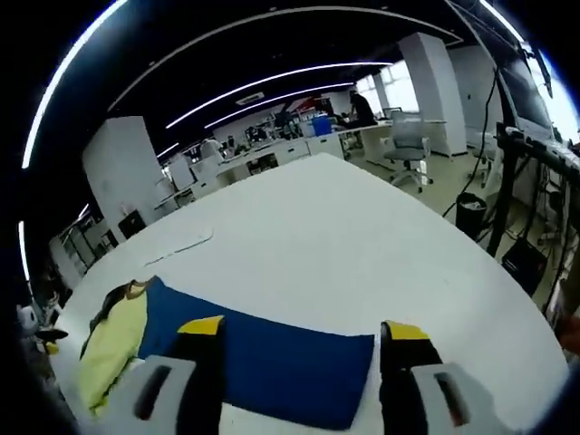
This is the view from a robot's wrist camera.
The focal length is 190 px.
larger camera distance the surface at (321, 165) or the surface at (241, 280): The surface at (321, 165).
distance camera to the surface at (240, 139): 17.4 ft.
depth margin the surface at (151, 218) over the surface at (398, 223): 6.4 ft.
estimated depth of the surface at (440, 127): 7.7 ft.
